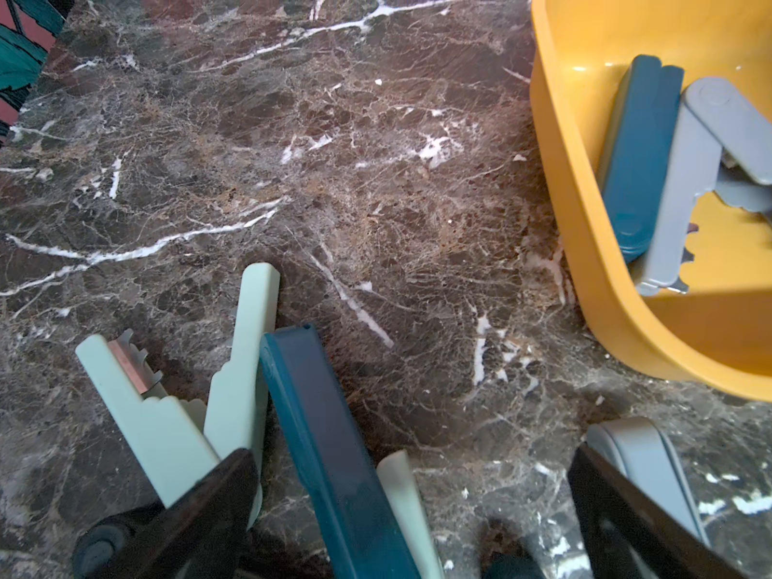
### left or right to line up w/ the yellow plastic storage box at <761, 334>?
right

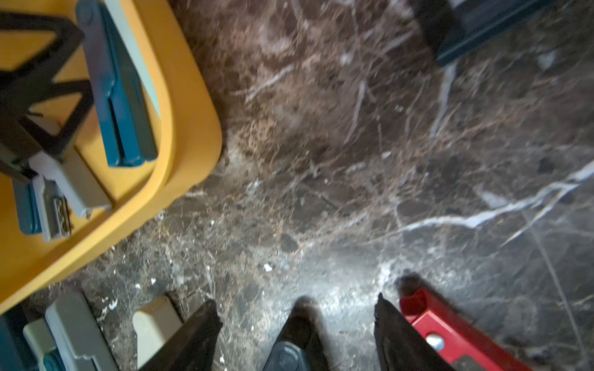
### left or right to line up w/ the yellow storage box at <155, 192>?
left

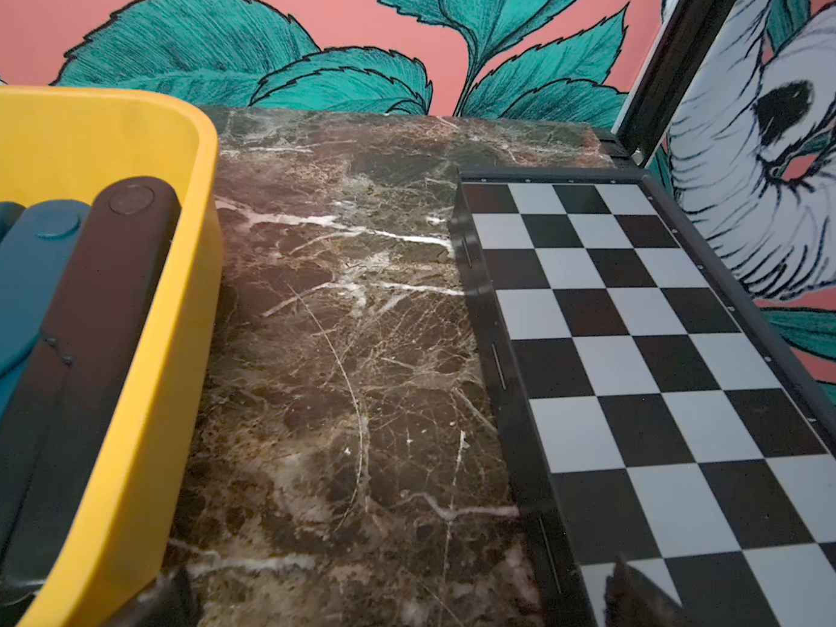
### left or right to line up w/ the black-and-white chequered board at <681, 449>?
right

